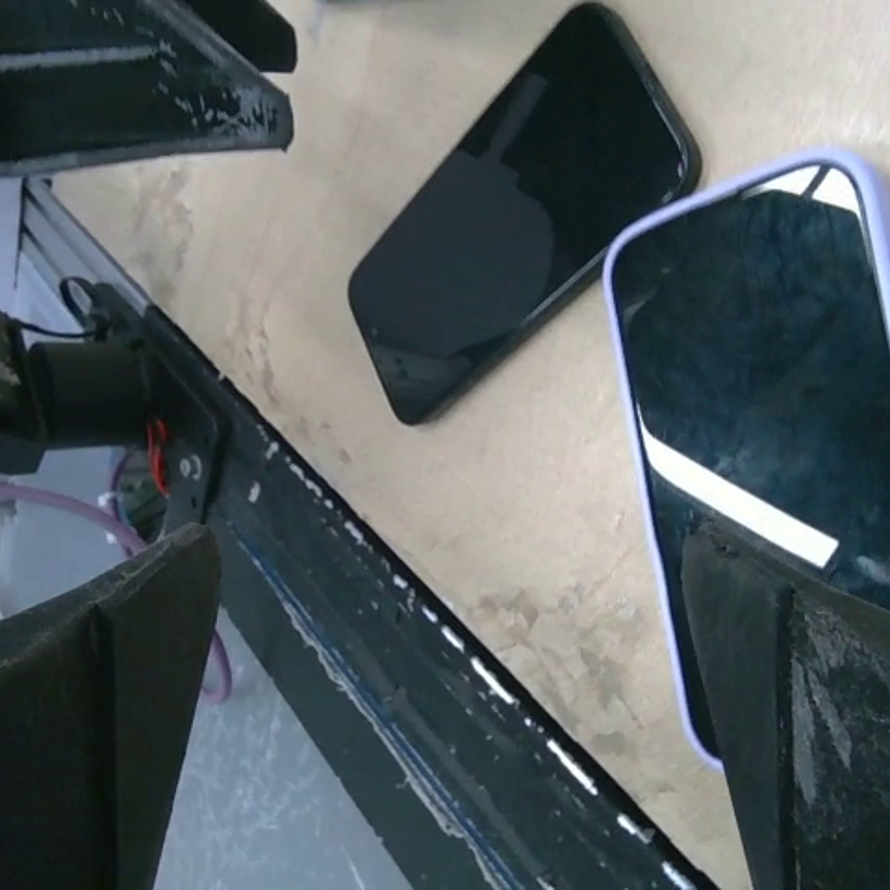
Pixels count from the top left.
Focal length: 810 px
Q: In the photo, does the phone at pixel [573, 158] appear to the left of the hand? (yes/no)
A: no
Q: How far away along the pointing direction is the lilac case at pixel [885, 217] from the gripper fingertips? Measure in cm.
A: 6.9 centimeters.
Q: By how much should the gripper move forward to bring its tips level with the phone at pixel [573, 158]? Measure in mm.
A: Close to 138 millimeters.
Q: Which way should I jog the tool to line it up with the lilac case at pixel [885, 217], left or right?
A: Pretty sure it's right.
